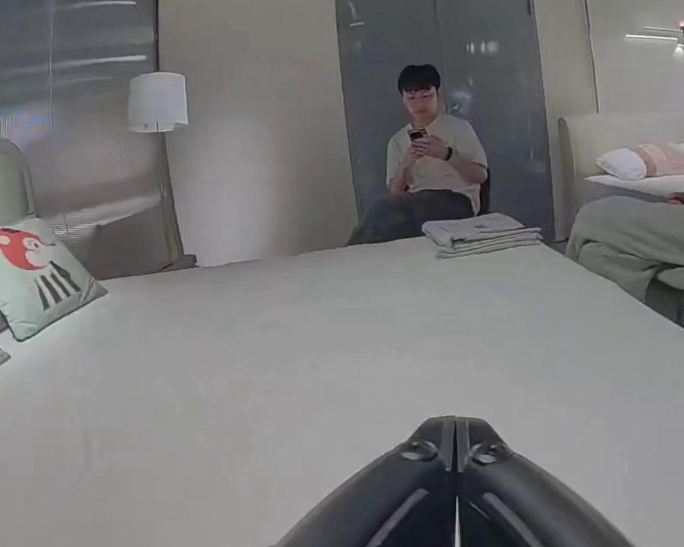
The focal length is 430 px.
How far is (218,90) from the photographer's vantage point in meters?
2.892

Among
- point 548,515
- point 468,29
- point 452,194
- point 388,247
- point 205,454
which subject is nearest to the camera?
point 548,515

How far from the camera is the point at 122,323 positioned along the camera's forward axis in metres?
1.046

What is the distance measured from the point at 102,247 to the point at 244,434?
7.090 feet

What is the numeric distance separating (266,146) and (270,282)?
2019 millimetres

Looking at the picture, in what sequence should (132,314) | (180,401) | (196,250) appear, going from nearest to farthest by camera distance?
1. (180,401)
2. (132,314)
3. (196,250)

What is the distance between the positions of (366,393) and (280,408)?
116mm

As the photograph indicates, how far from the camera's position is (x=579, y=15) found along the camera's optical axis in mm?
2438

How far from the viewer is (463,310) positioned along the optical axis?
0.756m

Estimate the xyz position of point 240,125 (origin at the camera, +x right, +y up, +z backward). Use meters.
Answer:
(-0.767, 1.024, -2.938)

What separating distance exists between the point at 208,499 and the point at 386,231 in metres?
1.345

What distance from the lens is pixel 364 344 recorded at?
2.291 ft

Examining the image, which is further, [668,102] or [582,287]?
[668,102]

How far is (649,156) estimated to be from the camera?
7.043ft

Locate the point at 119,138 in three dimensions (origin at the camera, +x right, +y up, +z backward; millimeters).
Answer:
(-1452, 784, -2445)

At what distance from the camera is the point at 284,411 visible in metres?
0.547

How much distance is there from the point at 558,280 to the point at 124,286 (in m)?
1.398

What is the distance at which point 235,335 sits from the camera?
2.757ft

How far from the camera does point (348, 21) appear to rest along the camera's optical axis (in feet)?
8.804

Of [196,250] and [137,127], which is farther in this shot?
[196,250]

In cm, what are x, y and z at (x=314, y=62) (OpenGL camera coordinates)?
(-25.9, 144.6, -277.7)

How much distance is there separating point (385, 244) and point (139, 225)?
6.360ft

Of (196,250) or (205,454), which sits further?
(196,250)
